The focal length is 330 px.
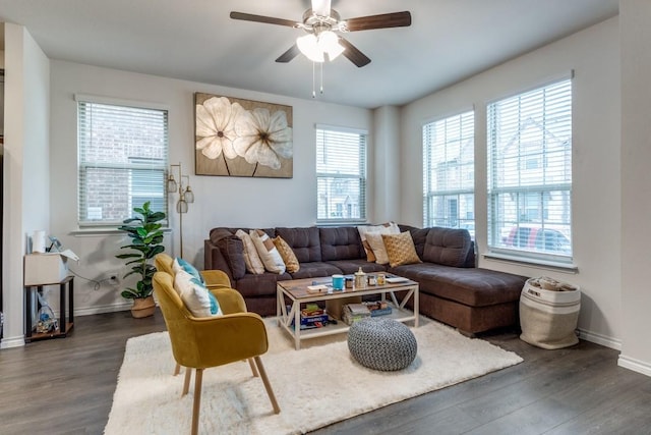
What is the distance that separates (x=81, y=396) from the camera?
80.4 inches

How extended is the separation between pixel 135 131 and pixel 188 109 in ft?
2.18

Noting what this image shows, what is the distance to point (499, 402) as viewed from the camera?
1979mm

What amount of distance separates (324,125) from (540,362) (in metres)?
3.81

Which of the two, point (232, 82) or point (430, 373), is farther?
point (232, 82)

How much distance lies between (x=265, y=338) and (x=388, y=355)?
915mm

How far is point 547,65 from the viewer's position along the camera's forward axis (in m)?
3.21

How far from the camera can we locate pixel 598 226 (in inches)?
112

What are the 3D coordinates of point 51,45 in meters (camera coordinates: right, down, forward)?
(-2.64, -1.65, 3.18)

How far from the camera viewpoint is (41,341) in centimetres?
288

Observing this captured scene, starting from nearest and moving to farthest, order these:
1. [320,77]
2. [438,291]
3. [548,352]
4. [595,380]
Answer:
[595,380] < [548,352] < [438,291] < [320,77]

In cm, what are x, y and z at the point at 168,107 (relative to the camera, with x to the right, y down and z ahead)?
(-190, -133, 400)

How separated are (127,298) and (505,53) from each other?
16.0 ft

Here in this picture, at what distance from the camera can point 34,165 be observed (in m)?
3.09

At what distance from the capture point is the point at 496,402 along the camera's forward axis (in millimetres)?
1978

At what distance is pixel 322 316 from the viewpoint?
9.87ft

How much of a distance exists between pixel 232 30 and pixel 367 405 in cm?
308

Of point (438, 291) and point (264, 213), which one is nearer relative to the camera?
point (438, 291)

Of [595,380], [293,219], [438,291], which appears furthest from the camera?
[293,219]

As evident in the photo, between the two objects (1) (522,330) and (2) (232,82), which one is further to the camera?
(2) (232,82)

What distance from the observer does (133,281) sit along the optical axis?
12.7 feet

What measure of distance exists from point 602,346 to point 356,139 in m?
3.84

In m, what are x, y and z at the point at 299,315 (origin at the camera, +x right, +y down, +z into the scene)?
(-0.21, 0.79, 2.66)
